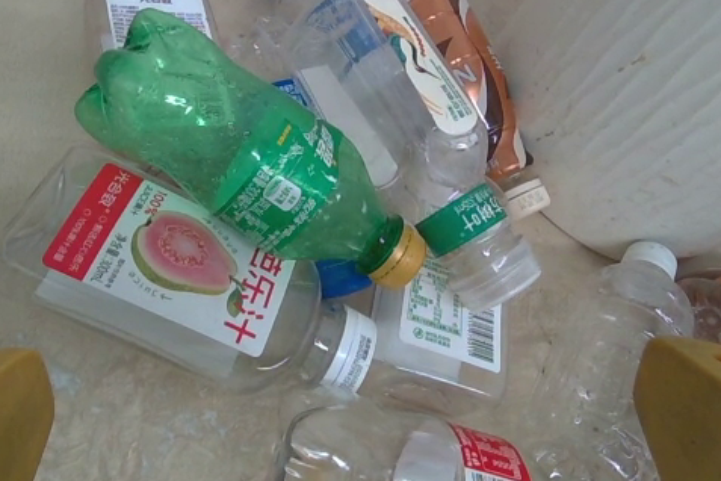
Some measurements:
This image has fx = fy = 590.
How much more forward travel do the fingers need to be level with the guava-labelled bottle at (157, 263)? about 12.2 centimeters
Is the gripper lined up with the green bottle at (233, 148) to within 2 centimeters? no
Please estimate how far the crushed brown-labelled bottle at (484, 70) lies ahead of the gripper tips along its pointing axis. about 28.8 centimeters
